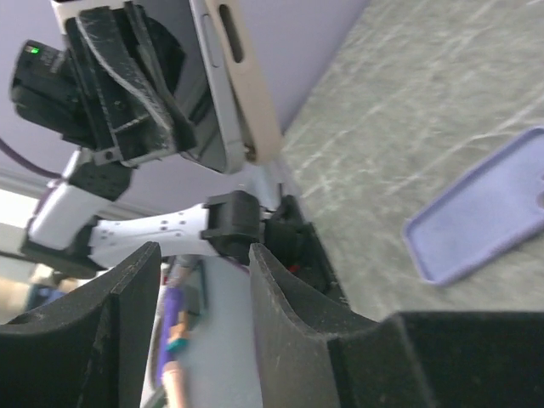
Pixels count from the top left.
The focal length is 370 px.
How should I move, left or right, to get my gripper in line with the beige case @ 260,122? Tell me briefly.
Right, that's it.
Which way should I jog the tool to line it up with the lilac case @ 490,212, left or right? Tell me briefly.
Looks like right.
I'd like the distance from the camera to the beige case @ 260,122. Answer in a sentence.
It's about 14.0 cm away.
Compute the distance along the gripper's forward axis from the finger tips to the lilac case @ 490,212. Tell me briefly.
11.5 cm in the pointing direction.
